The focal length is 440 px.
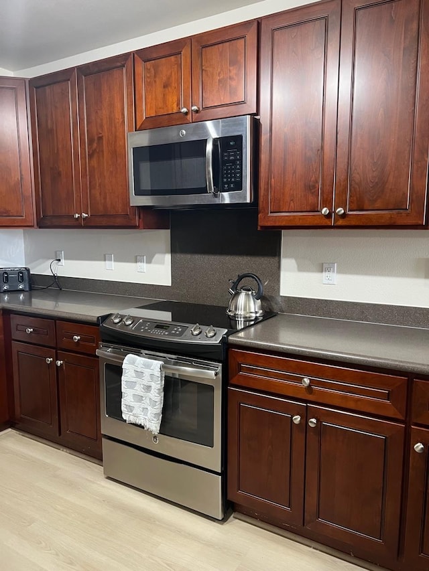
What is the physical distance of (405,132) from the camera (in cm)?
180

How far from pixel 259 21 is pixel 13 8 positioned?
1.40m

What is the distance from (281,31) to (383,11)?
1.49ft

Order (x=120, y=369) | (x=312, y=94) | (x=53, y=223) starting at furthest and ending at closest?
1. (x=53, y=223)
2. (x=120, y=369)
3. (x=312, y=94)

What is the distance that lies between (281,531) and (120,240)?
210 cm

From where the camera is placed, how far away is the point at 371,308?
2236 millimetres

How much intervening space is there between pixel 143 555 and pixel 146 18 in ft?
9.32

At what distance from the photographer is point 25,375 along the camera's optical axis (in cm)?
289

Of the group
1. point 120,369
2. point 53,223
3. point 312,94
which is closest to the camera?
point 312,94

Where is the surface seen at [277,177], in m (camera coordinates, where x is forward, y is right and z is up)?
(2.12, 0.30, 0.52)

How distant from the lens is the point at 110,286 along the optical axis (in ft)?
10.7

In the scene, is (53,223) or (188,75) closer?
(188,75)

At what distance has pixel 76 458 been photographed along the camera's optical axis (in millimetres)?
2766

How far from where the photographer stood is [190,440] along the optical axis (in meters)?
2.15

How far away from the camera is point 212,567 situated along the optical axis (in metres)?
1.87

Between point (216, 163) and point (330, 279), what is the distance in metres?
0.85

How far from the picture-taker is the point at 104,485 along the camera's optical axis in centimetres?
247

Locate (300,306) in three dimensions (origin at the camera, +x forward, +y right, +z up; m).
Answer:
(2.45, 0.48, -0.12)

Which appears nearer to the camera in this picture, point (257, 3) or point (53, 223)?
point (257, 3)

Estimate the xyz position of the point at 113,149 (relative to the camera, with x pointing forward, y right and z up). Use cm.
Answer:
(267, -61, 82)

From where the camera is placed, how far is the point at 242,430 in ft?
6.70

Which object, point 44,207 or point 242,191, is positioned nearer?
point 242,191

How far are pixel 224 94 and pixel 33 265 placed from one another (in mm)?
2296
